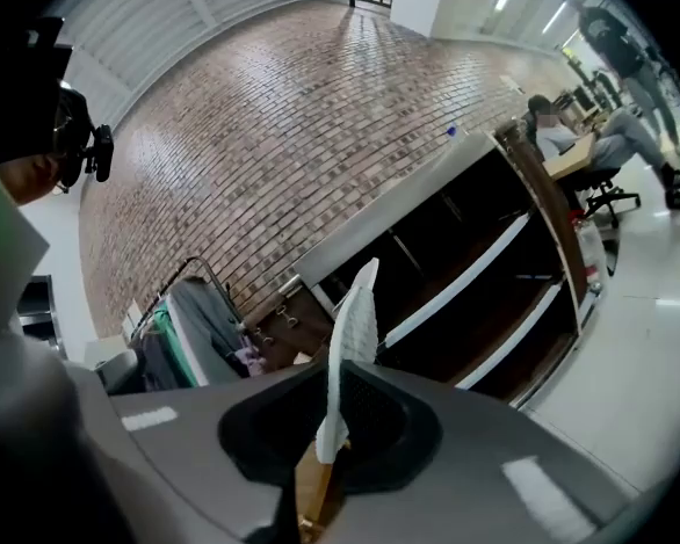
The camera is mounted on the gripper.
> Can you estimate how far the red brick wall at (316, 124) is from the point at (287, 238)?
758 millimetres
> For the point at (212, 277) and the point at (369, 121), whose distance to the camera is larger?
the point at (369, 121)
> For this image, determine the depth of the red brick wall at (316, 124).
914 millimetres
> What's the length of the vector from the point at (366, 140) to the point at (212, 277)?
1104 millimetres
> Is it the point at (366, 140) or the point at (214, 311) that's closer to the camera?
the point at (214, 311)
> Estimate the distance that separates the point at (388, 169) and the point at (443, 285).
745 millimetres
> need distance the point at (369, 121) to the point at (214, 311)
1360 millimetres
